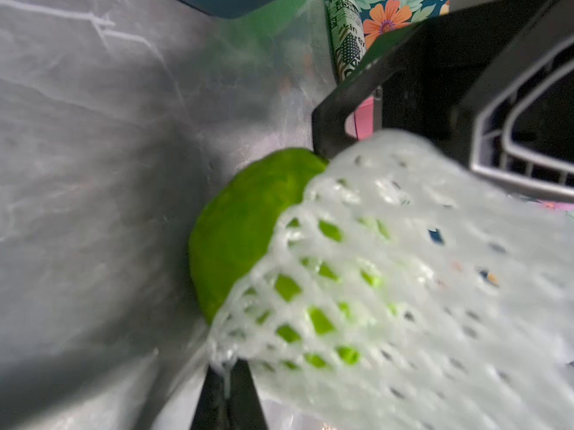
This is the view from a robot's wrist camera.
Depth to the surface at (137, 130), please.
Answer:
about 8.9 centimeters
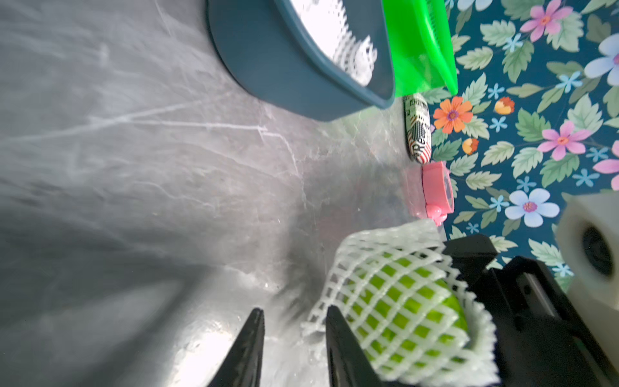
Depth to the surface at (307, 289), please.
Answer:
about 17.1 centimeters
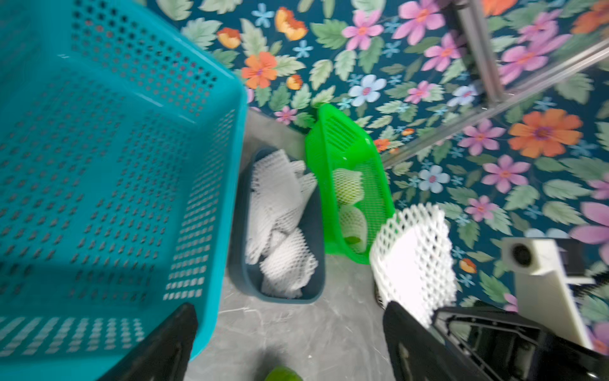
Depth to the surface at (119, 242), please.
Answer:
about 25.1 centimeters
